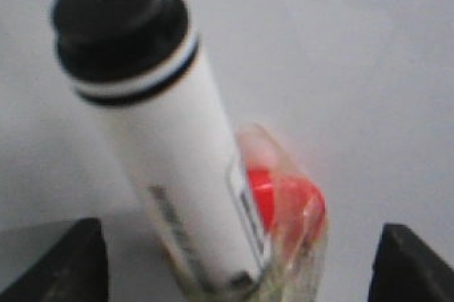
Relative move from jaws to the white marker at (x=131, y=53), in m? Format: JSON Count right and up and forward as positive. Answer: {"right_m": -0.012, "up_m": 0.051, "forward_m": -0.033}
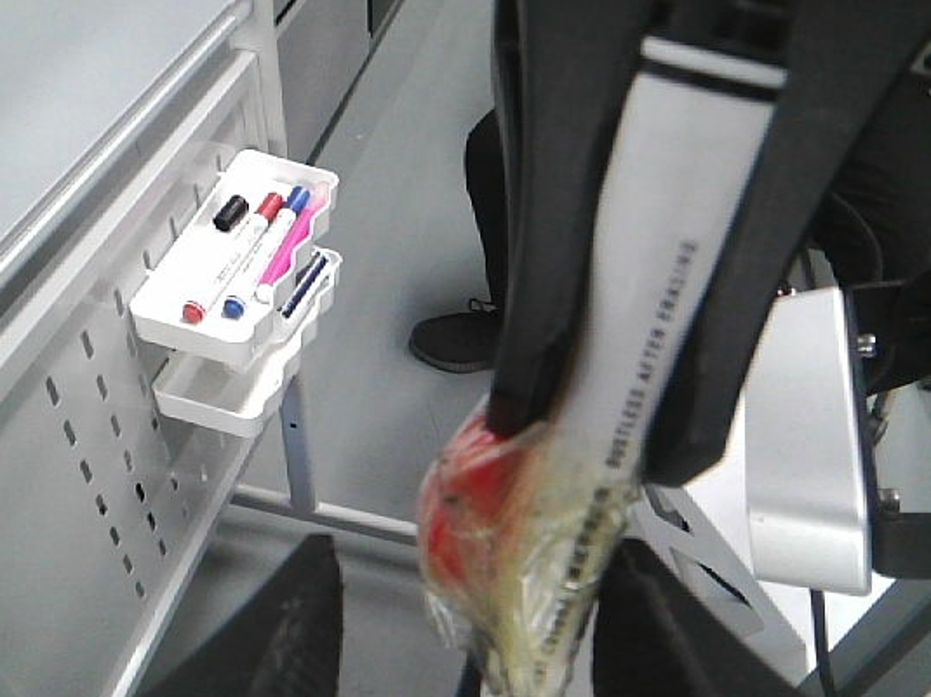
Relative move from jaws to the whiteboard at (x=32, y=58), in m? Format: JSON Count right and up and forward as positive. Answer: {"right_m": -0.209, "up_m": 0.058, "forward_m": 0.350}
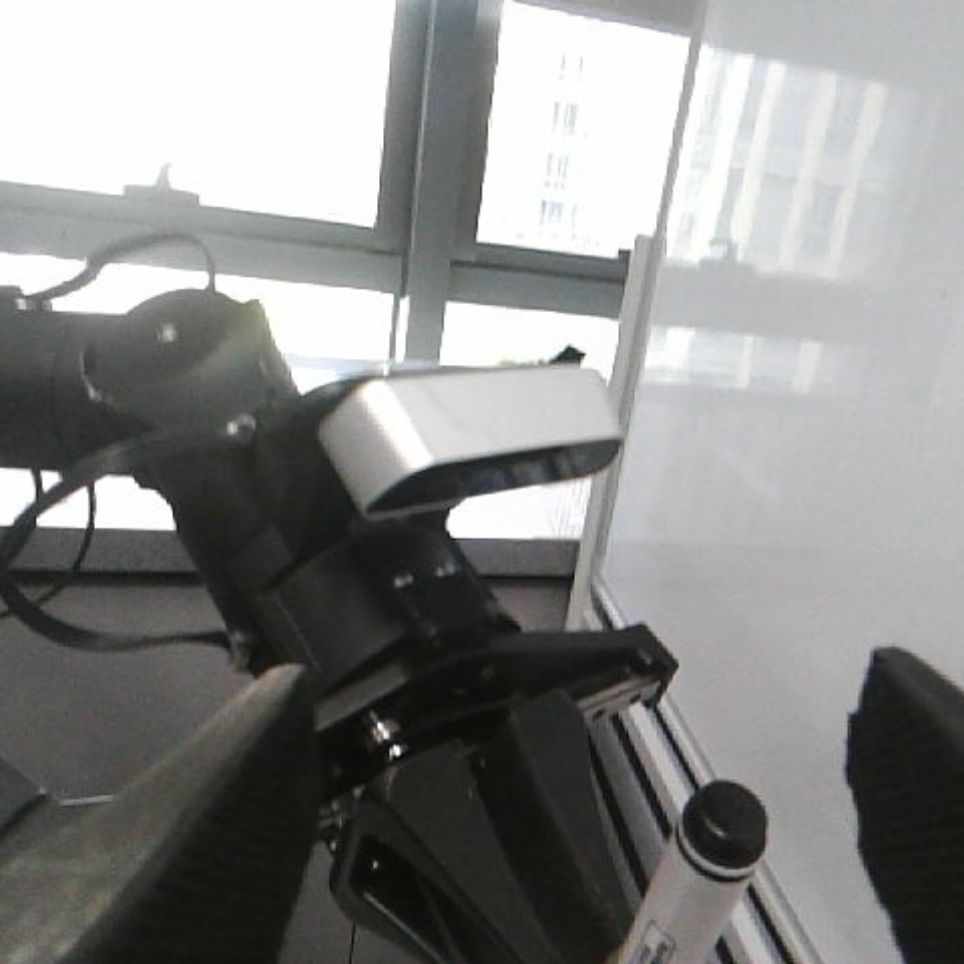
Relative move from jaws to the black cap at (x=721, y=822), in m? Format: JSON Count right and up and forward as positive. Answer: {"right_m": 0.020, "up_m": -0.038, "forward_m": 0.028}
